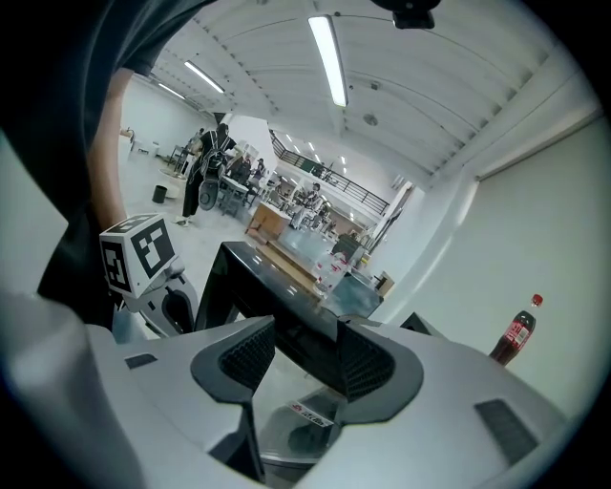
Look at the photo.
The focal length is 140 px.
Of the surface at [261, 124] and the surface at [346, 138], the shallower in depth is the surface at [346, 138].
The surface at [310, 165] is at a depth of 4.43 metres.
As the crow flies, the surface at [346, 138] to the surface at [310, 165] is 2.36 metres.
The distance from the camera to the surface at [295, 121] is 2.47 metres.
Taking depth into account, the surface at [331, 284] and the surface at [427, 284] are 1.25 metres apart.
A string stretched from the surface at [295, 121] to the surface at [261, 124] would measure 1.47 metres.
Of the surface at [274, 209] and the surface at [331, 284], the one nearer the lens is the surface at [331, 284].
